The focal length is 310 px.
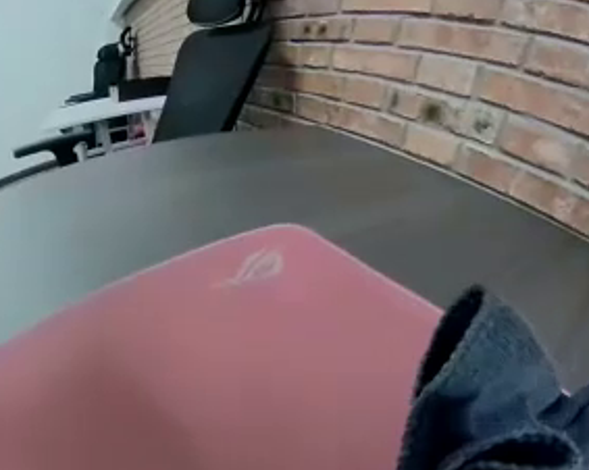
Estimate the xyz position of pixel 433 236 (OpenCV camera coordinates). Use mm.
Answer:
(128, -3, 281)

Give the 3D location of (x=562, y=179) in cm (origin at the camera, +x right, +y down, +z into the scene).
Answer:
(34.1, -10.0, 32.6)

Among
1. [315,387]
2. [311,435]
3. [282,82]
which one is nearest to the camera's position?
[311,435]

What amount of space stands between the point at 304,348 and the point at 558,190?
15.89 inches

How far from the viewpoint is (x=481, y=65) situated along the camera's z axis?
40.9cm

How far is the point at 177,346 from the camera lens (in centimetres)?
17.2

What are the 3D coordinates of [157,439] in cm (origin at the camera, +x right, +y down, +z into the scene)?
(-6.6, 8.1, 12.4)

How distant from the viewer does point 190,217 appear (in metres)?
0.319

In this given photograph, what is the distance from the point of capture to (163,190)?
0.389 meters

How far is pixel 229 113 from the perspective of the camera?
2.504 ft

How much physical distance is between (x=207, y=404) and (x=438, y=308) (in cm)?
14.5

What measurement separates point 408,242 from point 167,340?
200mm

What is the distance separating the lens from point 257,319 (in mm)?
186

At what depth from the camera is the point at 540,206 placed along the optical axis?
358 millimetres

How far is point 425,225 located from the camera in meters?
0.300

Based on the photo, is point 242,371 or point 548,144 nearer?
point 242,371

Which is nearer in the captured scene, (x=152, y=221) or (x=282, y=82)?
(x=152, y=221)

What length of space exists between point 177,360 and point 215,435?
50 millimetres

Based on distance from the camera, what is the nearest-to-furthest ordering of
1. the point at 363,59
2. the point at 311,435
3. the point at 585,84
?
1. the point at 311,435
2. the point at 585,84
3. the point at 363,59

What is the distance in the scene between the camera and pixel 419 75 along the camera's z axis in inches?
20.11

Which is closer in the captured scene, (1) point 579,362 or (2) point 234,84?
(1) point 579,362

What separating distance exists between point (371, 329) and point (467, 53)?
1.550 ft

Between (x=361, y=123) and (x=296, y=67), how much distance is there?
28.1 centimetres
